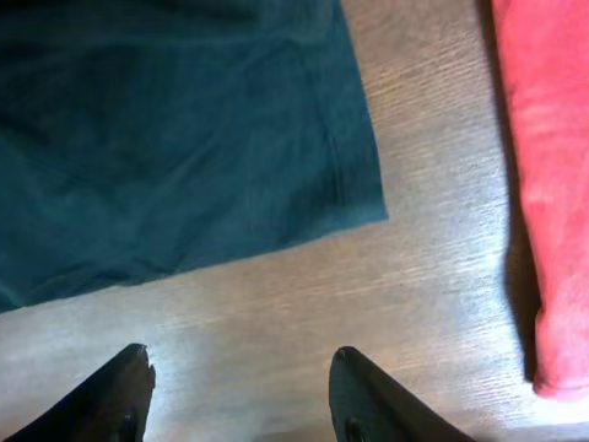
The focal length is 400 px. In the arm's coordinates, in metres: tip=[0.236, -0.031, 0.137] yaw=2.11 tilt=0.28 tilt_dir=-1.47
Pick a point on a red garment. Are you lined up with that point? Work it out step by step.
Red garment: pixel (566, 38)
Spot straight below the gripper: (303, 207)
Gap right in the image ≈ 0.106 m
Gap up in the image ≈ 0.085 m
Image right, in the arm's axes = (cos(yaw), sin(yaw)) = (cos(2.11), sin(2.11)) = (-0.513, 0.858)
Image up, in the arm's axes = (-sin(yaw), cos(yaw)) = (-0.858, -0.513)
Move = gap right · image right + gap up · image up = 0.106 · (-0.513, 0.858) + 0.085 · (-0.858, -0.513) = (-0.127, 0.047) m
New position = tip + move = (0.236, -0.031) + (-0.127, 0.047) = (0.109, 0.016) m
Length of the move = √((-0.127)² + 0.047²) = 0.135 m
Lined up (within 0.02 m)? 0.135 ≥ 0.02, so no
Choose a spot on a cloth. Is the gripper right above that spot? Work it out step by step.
Cloth: pixel (104, 143)
Spot straight below the gripper: (303, 207)
Gap right in the image ≈ -0.124 m
Gap up in the image ≈ 0.032 m
Image right, in the arm's axes = (cos(yaw), sin(yaw)) = (cos(2.11), sin(2.11)) = (-0.513, 0.858)
Image up, in the arm's axes = (-sin(yaw), cos(yaw)) = (-0.858, -0.513)
Move = gap right · image right + gap up · image up = -0.124 · (-0.513, 0.858) + 0.032 · (-0.858, -0.513) = (0.036, -0.123) m
New position = tip + move = (0.236, -0.031) + (0.036, -0.123) = (0.272, -0.154) m
Length of the move = √(0.036² + (-0.123)²) = 0.128 m
Lined up (within 0.02 m)? 0.128 ≥ 0.02, so no
